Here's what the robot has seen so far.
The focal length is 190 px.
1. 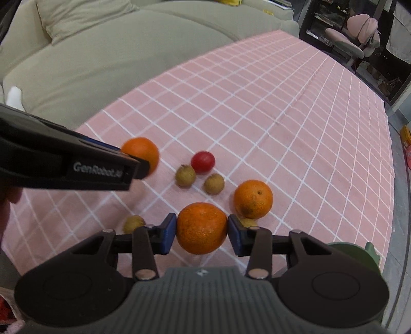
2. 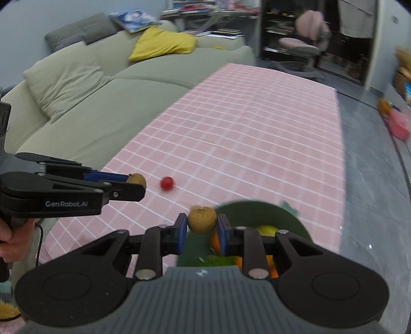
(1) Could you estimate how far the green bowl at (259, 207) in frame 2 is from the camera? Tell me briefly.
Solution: Estimated at 286 millimeters.
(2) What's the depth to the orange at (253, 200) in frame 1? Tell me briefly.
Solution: Somewhere near 205 millimeters.
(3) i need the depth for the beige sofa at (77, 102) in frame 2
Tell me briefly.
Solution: Approximately 754 millimeters.
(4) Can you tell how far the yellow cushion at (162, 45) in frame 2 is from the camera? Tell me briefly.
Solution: I'd say 1098 millimeters.
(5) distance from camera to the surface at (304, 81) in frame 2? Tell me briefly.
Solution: Around 792 millimeters.
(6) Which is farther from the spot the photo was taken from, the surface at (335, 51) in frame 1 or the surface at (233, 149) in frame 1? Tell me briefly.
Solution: That would be the surface at (335, 51) in frame 1.
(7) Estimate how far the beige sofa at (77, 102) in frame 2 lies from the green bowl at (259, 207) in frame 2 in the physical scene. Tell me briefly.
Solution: That's roughly 934 millimeters.
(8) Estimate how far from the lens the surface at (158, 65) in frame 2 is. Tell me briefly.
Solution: The depth is 985 millimeters.
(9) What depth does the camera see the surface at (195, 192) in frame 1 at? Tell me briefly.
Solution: 240 millimeters.
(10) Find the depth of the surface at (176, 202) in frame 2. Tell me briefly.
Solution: It's about 393 millimeters away.
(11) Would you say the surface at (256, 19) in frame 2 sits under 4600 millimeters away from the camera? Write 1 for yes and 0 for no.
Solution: 1
